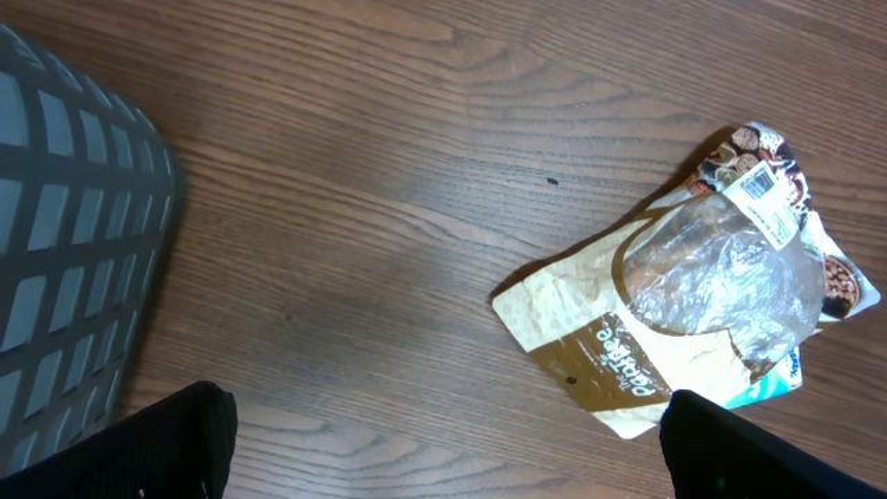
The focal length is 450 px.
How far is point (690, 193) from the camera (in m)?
0.297
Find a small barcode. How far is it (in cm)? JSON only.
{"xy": [756, 185], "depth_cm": 28.7}
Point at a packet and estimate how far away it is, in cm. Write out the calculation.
Location: (679, 307)
Opposite edges: (570, 394), (821, 221)
Size in the image = √((821 - 570)² + (394 - 221)²) = 305 px
Real size ≈ 20.2 cm
Distance from the camera = focal length × real size / size in the image = 450 × 20.2 / 305 = 29.8 cm
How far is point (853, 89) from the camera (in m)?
0.332
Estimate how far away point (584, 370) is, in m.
0.294
